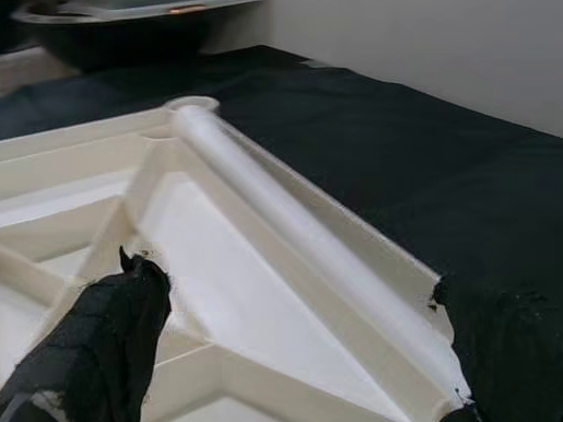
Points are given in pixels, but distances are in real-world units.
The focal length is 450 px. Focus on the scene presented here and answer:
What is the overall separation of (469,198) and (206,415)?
0.899ft

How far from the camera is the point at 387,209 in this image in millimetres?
358

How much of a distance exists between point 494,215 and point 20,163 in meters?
0.407

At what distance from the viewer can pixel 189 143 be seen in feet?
1.349

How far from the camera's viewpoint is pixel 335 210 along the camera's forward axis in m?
0.314

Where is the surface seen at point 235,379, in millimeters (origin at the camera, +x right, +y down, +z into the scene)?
(-22, 84, 219)

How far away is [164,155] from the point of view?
418 millimetres

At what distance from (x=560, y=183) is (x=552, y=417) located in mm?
390

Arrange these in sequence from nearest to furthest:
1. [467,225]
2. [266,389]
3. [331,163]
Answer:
[266,389] < [467,225] < [331,163]

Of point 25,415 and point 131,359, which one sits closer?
point 25,415

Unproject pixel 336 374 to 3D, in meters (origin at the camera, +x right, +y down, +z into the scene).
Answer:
(0.028, 0.083, 0.225)

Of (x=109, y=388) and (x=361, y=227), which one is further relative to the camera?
(x=361, y=227)

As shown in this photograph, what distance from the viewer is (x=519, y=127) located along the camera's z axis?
500 mm

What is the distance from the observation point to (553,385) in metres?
0.064

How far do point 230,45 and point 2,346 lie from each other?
0.768 meters

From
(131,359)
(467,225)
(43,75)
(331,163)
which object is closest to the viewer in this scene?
(131,359)

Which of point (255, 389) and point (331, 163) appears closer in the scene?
point (255, 389)

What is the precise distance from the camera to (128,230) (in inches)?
12.79

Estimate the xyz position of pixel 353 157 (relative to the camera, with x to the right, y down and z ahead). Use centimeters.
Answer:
(7.1, -5.1, 44.3)

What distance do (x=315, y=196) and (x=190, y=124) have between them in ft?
0.515

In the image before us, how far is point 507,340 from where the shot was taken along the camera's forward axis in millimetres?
76

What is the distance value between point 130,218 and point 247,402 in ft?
0.577

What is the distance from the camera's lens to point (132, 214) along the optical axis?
33.6 centimetres
